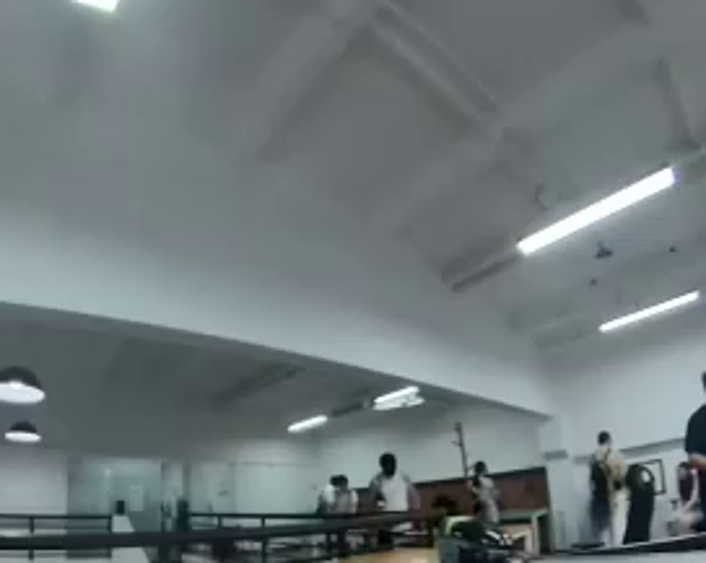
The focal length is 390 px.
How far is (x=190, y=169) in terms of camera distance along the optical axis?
9.256 feet

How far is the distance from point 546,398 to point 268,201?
193.97 inches

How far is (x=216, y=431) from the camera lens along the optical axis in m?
6.75

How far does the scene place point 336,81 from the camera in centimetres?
286.8

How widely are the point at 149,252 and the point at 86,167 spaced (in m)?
0.75

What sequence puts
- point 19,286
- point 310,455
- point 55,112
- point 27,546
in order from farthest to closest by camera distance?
point 310,455 > point 55,112 > point 19,286 > point 27,546

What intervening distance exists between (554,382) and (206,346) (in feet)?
18.92

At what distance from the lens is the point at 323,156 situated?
3.38 metres

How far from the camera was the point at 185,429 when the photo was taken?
21.001 ft

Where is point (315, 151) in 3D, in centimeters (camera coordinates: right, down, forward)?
(-26.8, -104.9, 332.4)

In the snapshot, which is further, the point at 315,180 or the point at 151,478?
the point at 151,478

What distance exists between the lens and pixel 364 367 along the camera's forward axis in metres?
3.06

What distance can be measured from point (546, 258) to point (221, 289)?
3680 millimetres

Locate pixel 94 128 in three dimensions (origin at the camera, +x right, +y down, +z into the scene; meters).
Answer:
(-1.666, -1.189, 2.431)

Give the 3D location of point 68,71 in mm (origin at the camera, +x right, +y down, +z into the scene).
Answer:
(-1681, -1530, 2177)

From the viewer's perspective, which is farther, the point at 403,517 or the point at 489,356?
the point at 489,356

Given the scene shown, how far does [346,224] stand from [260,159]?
0.98m

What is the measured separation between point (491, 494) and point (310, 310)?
4.42m

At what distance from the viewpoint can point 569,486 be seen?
17.859 feet

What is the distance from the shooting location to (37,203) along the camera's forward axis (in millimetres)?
1869

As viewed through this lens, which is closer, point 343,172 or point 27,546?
point 27,546

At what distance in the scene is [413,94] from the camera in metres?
3.03

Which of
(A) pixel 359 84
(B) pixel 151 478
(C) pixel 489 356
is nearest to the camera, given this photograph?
(A) pixel 359 84
